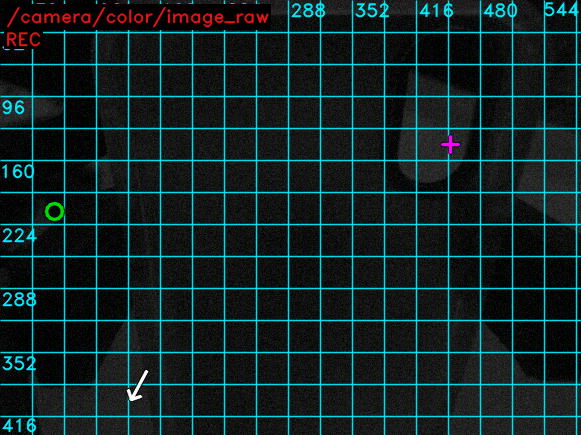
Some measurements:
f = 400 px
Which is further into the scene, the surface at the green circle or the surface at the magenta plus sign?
The surface at the magenta plus sign.

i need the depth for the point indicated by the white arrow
29.2 centimeters.

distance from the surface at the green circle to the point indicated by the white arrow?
15.9 centimeters.

